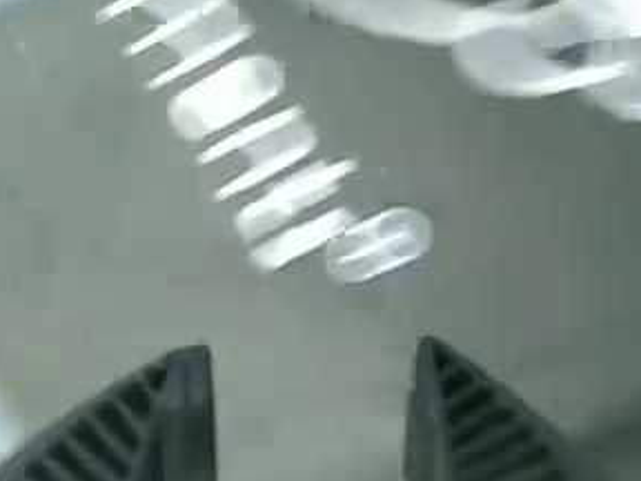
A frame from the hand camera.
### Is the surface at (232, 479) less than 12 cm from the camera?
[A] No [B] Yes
A

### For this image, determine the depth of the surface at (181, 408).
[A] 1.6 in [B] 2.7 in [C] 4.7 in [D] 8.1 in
C

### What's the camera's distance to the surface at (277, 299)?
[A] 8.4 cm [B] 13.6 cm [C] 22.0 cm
C

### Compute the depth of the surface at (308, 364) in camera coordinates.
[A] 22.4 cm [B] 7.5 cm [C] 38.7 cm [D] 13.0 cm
A

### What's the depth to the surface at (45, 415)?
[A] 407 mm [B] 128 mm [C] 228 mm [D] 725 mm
C

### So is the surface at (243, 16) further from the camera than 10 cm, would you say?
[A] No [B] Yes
B

